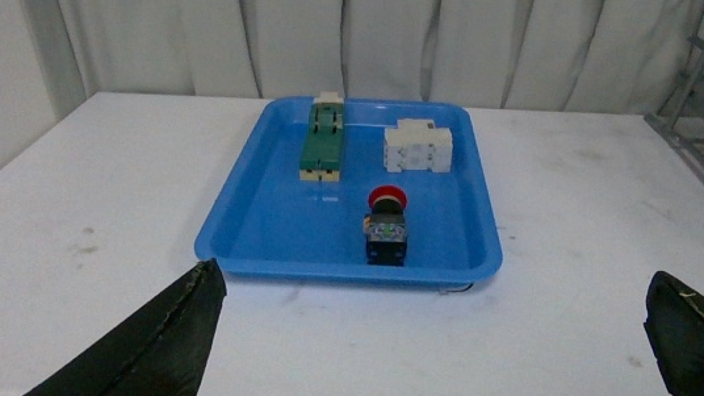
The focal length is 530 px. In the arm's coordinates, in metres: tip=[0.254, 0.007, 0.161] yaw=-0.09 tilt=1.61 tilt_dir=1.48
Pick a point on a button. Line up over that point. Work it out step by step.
Button: pixel (386, 224)
Where the gripper would land: below the picture
Gap right in the picture: about 0.004 m
Gap up in the picture: about 0.305 m
Picture right, in the arm's axes = (cos(yaw), sin(yaw)) = (cos(-0.09), sin(-0.09)) = (0.996, -0.090)
Picture up, in the arm's axes = (-sin(yaw), cos(yaw)) = (0.090, 0.996)
Move = gap right * picture right + gap up * picture up = 0.004 * (0.996, -0.090) + 0.305 * (0.090, 0.996) = (0.031, 0.303) m
Goal = tip + move = (0.254, 0.007) + (0.031, 0.303) = (0.285, 0.310) m
Distance to move = sqrt(0.031^2 + 0.303^2) = 0.305 m
Lined up before the move (within 0.02 m)? 0.305 >= 0.02, so no
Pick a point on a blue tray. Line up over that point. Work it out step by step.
Blue tray: pixel (289, 215)
Where the gripper would land: below the picture
Gap right in the picture: about -0.092 m
Gap up in the picture: about 0.358 m
Picture right, in the arm's axes = (cos(yaw), sin(yaw)) = (cos(-0.09), sin(-0.09)) = (0.996, -0.090)
Picture up, in the arm's axes = (-sin(yaw), cos(yaw)) = (0.090, 0.996)
Move = gap right * picture right + gap up * picture up = -0.092 * (0.996, -0.090) + 0.358 * (0.090, 0.996) = (-0.059, 0.365) m
Goal = tip + move = (0.254, 0.007) + (-0.059, 0.365) = (0.195, 0.372) m
Distance to move = sqrt((-0.059)^2 + 0.365^2) = 0.370 m
Lined up before the move (within 0.02 m)? 0.370 >= 0.02, so no
